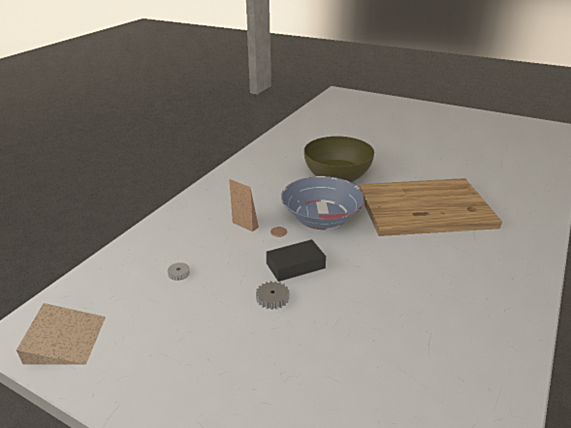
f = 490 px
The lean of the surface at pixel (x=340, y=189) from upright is 35 degrees.
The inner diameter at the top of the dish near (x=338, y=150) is 124 millimetres.
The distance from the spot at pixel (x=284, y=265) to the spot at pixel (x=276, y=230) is 113 millimetres.
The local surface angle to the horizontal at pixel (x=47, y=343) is 18 degrees.
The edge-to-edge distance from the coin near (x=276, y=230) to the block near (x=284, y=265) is 51 millimetres.
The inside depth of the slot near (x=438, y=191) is 7 millimetres.
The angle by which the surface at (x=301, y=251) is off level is 0 degrees.
